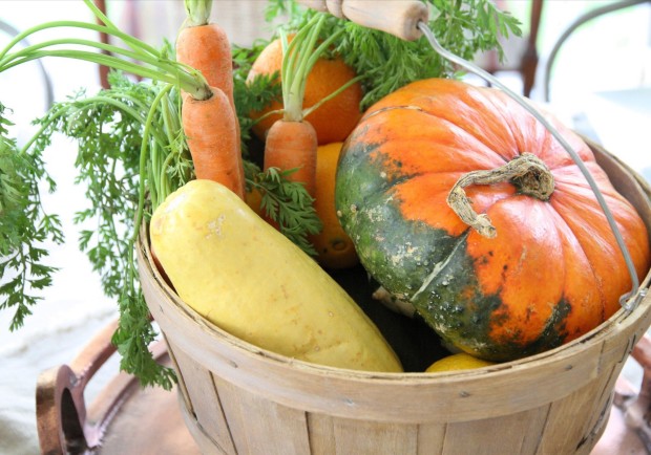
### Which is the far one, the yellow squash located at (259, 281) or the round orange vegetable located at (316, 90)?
The round orange vegetable, by depth.

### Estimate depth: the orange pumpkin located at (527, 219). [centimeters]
Depth: 61.9 cm.

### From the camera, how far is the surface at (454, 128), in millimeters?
About 655 mm.

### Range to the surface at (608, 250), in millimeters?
Roughly 635 mm from the viewpoint.

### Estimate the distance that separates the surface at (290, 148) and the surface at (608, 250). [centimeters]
About 21.7 cm.

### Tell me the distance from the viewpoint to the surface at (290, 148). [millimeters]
I'd say 718 mm.

